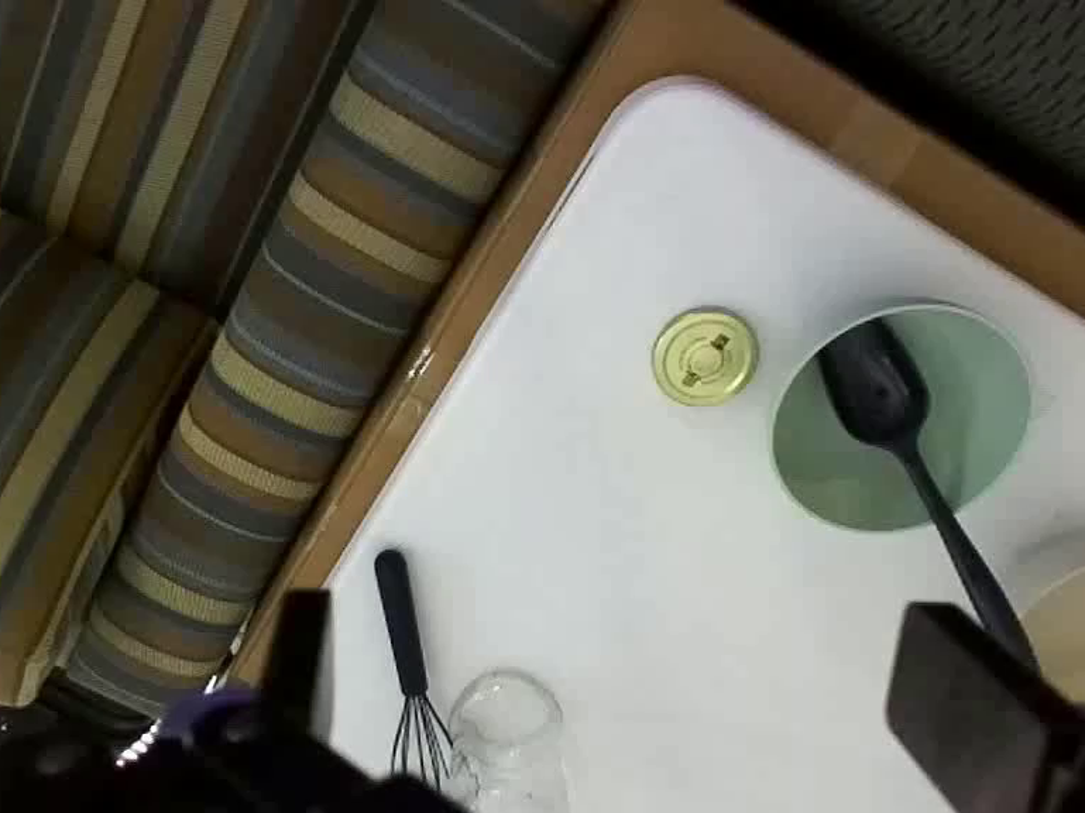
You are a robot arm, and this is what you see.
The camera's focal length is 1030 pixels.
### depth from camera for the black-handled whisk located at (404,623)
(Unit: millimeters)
Roughly 798 millimeters

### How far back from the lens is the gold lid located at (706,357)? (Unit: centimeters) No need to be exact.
Roughly 68 centimeters

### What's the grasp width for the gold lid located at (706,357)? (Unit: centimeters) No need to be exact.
Roughly 7 centimeters

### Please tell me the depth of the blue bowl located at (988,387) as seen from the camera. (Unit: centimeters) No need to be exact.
Roughly 64 centimeters

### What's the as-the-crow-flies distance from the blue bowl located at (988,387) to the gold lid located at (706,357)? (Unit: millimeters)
Roughly 170 millimeters

